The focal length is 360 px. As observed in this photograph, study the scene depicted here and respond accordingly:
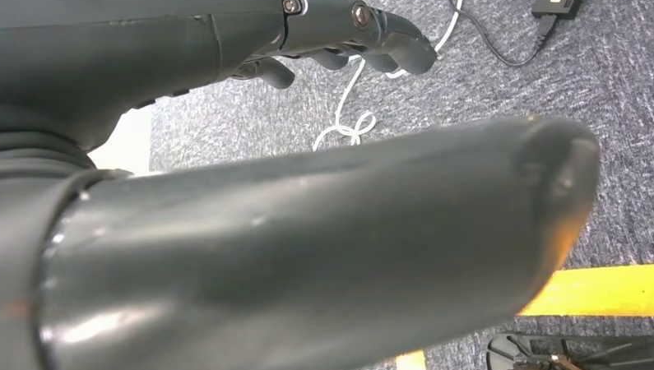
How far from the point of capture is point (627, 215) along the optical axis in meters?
0.44

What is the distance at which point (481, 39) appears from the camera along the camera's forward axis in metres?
0.57

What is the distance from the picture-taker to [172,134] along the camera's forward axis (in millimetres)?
1081

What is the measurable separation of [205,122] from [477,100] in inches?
28.29

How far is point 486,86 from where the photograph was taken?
1.825 feet

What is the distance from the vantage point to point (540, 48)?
0.52 metres

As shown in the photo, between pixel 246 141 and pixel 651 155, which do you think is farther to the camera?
pixel 246 141

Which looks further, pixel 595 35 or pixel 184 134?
pixel 184 134

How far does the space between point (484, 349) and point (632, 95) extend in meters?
0.39

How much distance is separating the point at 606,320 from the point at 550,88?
0.31 m

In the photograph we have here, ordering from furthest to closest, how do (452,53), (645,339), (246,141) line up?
1. (246,141)
2. (452,53)
3. (645,339)

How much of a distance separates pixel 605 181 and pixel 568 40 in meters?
0.20

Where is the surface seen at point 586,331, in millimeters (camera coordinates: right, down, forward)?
(333, 189, 455)

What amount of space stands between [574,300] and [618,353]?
0.07 m

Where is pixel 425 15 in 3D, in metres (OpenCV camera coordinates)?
(0.175, -0.301, 0.632)

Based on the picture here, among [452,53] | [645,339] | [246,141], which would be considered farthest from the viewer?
[246,141]

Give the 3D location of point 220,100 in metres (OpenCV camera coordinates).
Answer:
(-0.289, -0.228, 0.961)

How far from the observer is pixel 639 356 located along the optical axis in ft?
1.37

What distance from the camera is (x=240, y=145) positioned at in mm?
888

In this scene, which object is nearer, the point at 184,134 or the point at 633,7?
the point at 633,7

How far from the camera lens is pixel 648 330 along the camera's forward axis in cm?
42.2

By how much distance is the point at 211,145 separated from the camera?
37.84 inches

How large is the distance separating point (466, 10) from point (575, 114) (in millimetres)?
245
